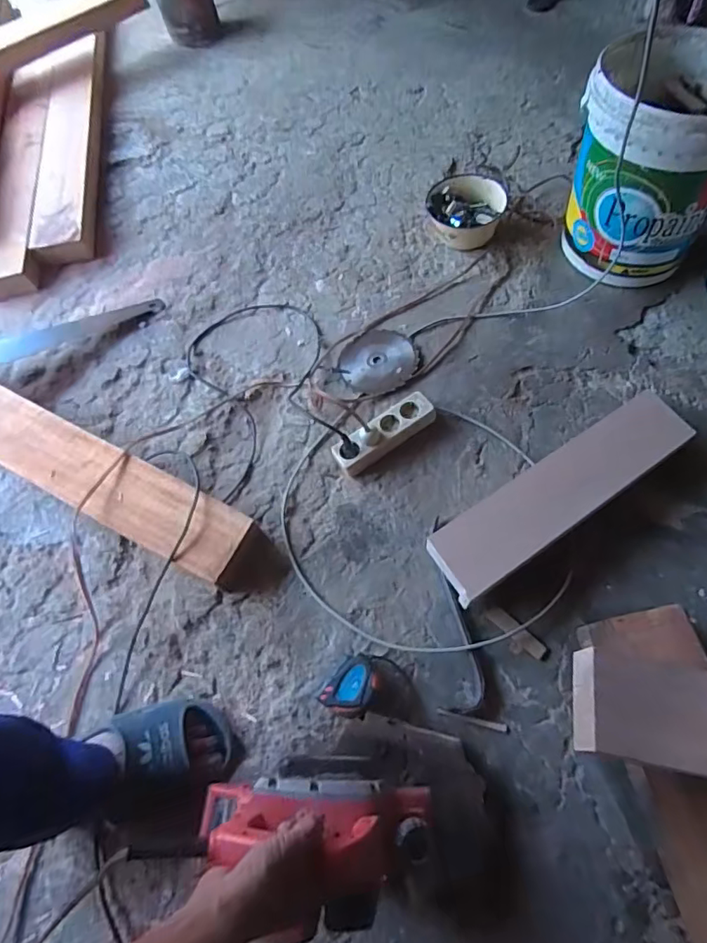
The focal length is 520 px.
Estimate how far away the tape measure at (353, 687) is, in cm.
76.3
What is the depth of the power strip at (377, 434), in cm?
96.9
